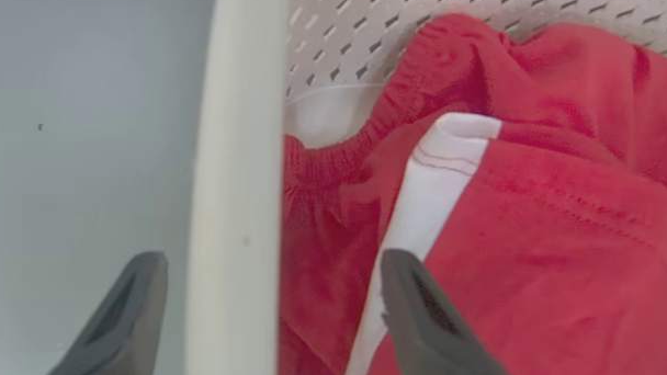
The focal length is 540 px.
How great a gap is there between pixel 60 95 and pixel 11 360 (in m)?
0.101

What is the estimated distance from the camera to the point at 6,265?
0.187 m

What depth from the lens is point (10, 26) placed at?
207 mm

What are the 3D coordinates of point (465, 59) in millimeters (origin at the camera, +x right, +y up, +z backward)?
(40, 39, -173)

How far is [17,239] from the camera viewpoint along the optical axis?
19.0cm

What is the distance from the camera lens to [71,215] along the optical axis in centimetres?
19.4

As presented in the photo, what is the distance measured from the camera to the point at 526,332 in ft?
0.475

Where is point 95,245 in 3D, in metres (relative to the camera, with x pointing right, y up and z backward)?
(-0.088, -0.021, -0.192)

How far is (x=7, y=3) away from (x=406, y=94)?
16.1cm

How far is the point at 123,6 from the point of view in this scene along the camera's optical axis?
20.5 cm

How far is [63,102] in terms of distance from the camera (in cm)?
20.3

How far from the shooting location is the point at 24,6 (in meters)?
0.207

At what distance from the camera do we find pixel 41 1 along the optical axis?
207mm

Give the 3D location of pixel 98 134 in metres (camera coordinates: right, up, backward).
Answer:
(-0.089, 0.020, -0.200)
